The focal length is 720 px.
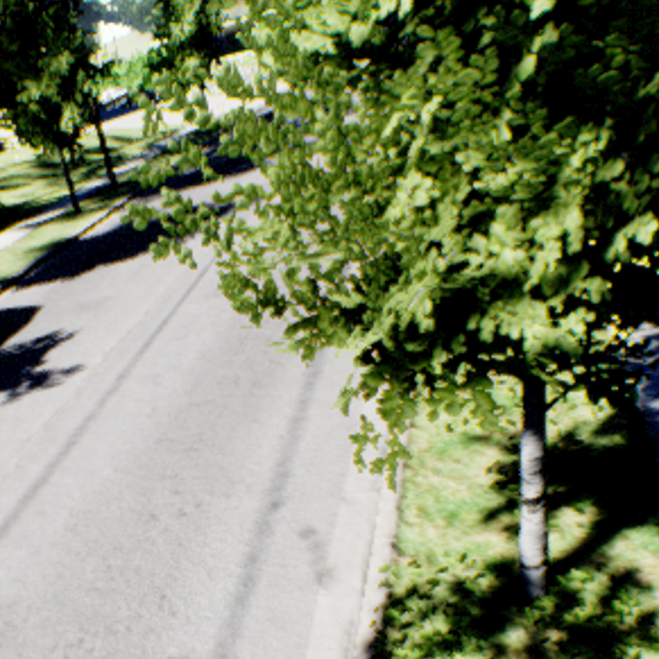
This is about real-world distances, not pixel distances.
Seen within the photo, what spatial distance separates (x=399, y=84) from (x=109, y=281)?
1267 cm

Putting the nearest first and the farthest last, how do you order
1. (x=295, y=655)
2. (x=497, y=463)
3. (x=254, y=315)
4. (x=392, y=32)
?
(x=392, y=32) < (x=254, y=315) < (x=295, y=655) < (x=497, y=463)

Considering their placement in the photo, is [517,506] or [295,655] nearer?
[295,655]

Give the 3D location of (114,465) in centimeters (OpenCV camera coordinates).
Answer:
(-234, 146, 749)

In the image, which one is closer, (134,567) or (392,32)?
(392,32)

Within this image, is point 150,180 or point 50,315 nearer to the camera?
point 150,180

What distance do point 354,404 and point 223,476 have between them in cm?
179

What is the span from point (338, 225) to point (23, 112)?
19.3 metres

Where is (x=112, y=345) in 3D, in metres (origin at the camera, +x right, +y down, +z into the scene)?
(-3.38, 0.25, 10.98)

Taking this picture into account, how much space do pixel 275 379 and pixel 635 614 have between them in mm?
5149

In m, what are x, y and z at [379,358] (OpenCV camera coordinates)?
(0.26, 0.20, 4.40)

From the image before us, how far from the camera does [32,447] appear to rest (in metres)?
8.16

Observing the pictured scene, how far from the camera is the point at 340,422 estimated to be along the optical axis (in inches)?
305

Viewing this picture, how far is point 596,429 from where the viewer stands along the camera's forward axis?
22.2 ft

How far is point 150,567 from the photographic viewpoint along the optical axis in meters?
5.78

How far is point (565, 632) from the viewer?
4.58 meters

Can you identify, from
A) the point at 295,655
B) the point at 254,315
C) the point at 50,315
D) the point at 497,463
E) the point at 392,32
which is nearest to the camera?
the point at 392,32

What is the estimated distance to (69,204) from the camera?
23174 mm

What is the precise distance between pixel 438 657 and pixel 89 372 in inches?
283

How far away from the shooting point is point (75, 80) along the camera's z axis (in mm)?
19585

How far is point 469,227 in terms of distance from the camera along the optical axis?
3621 millimetres

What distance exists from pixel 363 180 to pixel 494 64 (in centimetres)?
98

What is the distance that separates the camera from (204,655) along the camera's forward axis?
15.7 ft
